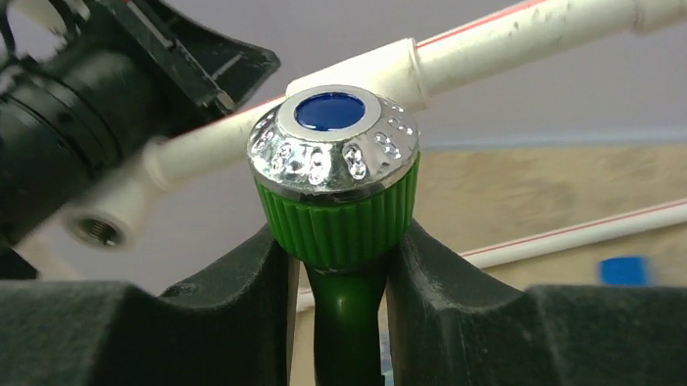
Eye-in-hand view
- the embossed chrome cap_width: 0.037 metres
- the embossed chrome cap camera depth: 0.088 metres
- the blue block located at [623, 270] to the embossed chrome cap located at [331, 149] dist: 0.480 metres
